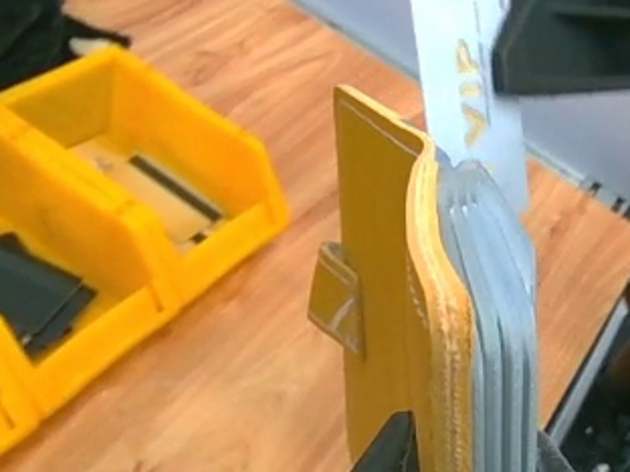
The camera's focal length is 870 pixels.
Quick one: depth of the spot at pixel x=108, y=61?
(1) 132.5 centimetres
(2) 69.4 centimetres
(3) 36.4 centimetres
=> 2
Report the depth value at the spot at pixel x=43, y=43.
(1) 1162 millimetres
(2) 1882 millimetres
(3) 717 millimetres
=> 3
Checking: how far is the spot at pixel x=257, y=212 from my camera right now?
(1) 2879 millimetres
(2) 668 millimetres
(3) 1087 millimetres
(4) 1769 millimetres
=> 2
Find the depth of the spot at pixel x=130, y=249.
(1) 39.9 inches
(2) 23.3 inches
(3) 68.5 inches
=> 2
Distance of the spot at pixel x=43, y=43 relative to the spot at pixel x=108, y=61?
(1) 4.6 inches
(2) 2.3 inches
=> 2
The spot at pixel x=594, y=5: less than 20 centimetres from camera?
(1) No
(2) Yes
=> 1
